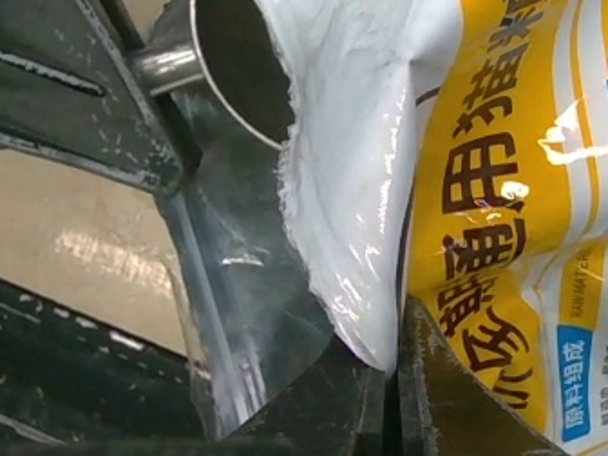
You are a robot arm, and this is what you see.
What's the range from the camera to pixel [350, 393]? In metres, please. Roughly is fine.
around 0.10 m
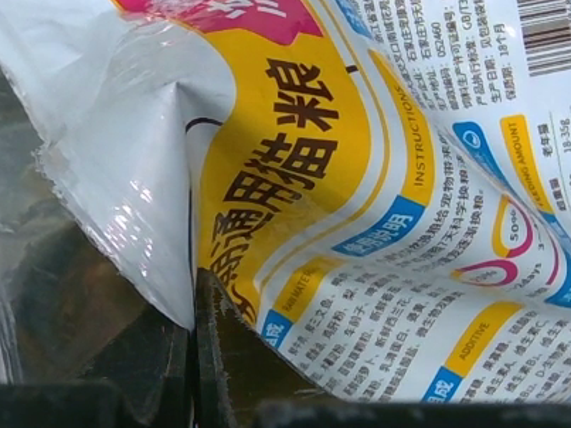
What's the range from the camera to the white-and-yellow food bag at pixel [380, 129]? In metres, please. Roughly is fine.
around 0.15 m
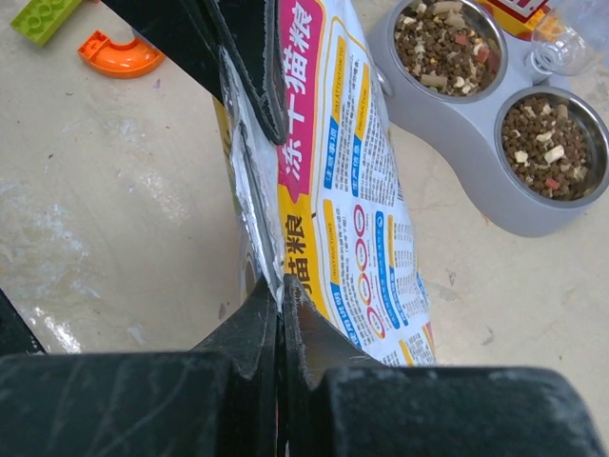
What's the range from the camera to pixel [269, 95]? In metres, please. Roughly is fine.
around 0.13 m
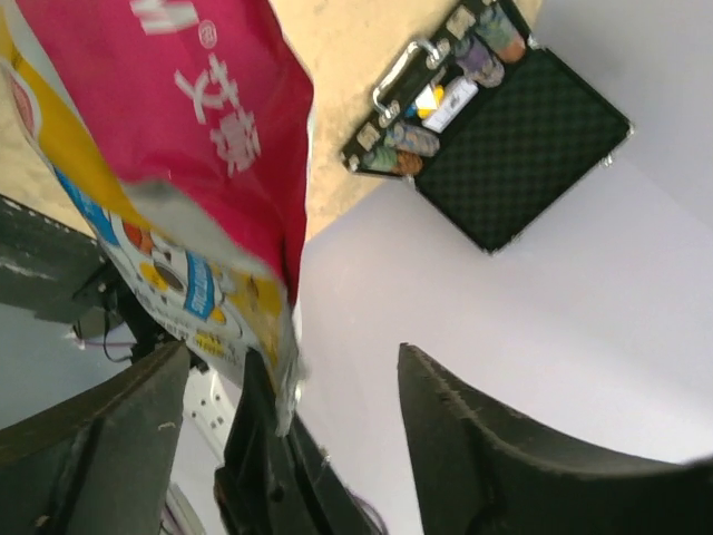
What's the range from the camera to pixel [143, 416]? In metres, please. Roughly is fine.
around 0.10 m
